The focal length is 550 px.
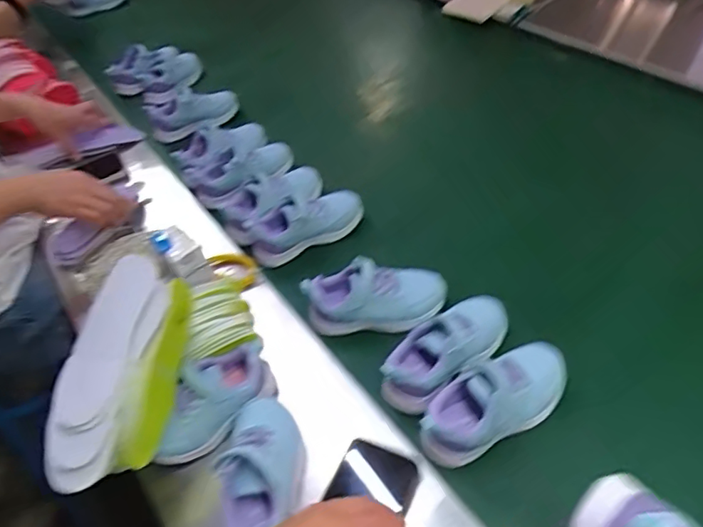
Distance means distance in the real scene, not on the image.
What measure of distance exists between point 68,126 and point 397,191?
32.88 inches

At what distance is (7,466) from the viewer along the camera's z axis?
1.238 meters

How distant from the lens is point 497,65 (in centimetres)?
138.9

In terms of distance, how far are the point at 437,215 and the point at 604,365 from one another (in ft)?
2.753

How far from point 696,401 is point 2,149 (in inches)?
50.80

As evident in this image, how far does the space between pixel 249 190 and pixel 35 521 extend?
0.884 metres

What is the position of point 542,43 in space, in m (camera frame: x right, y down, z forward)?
(0.467, -0.537, 1.342)

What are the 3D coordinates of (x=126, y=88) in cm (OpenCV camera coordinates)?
(-50.9, -39.5, 124.0)

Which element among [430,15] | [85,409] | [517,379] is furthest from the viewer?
[430,15]

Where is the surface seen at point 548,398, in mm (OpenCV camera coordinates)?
(207, 142, 579)

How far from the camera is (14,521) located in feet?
3.751

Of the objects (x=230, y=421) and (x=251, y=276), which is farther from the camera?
(x=251, y=276)

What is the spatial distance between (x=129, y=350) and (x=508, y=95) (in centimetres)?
121.5

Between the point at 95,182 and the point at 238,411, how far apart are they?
18.04 inches

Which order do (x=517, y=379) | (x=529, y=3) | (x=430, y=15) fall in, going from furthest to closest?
(x=430, y=15), (x=529, y=3), (x=517, y=379)

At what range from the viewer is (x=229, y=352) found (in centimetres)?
61.2

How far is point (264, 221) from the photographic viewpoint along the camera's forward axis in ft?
2.651

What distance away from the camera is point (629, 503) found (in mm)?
378

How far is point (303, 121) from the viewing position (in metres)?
1.113

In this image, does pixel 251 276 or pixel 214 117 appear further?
pixel 214 117

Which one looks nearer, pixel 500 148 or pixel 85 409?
pixel 85 409

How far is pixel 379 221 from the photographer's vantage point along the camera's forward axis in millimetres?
1547

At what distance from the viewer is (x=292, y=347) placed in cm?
74.1
